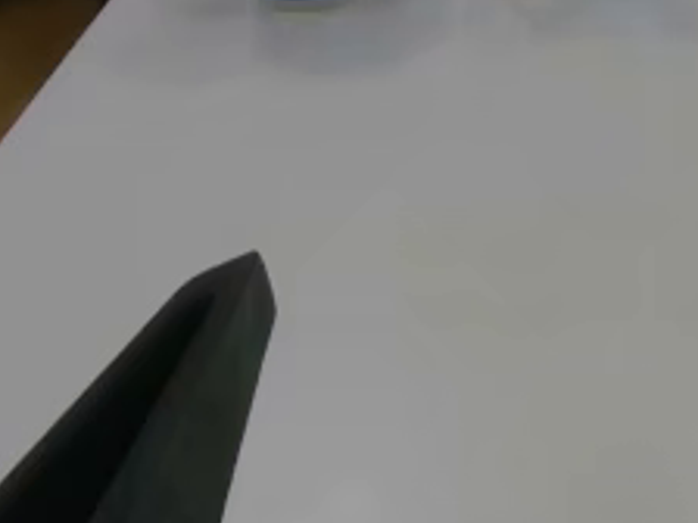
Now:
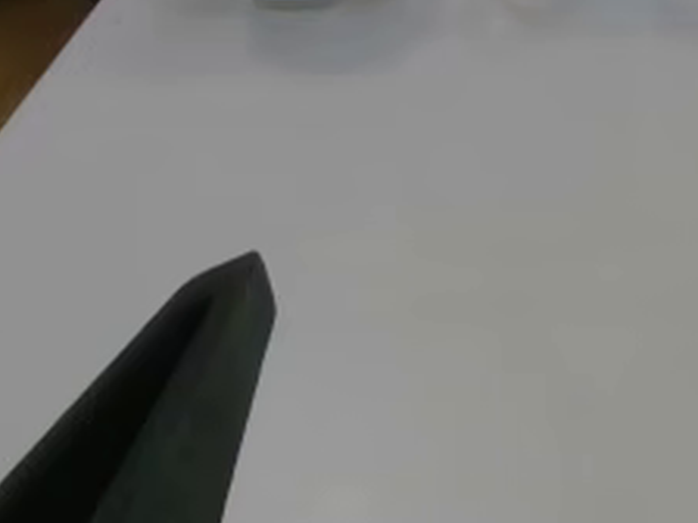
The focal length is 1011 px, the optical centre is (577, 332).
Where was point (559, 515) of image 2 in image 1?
[562, 516]
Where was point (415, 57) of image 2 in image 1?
[421, 59]
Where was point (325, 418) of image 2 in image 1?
[329, 419]
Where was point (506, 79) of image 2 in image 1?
[511, 81]
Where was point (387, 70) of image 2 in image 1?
[393, 71]
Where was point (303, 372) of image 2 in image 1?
[308, 372]
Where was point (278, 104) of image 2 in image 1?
[284, 105]
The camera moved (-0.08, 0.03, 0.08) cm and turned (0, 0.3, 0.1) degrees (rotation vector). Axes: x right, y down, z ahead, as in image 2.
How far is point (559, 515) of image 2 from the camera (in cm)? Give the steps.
Same point in image 1: (562, 516)
Lens distortion: small
Without the rotation = (562, 516) rotated by (0, -0.3, -0.1) degrees = (557, 516)
Shift in x = 557 − 559 = -2 px, too small to triangulate
Depth by eye ≈ 27.6 cm
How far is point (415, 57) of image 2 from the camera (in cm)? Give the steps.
Same point in image 1: (421, 59)
Lens distortion: small
Without the rotation = (421, 59) rotated by (0, -0.3, -0.1) degrees = (415, 59)
Shift in y = 59 − 57 = 2 px, too small to triangulate
Depth by eye ≈ 45.8 cm
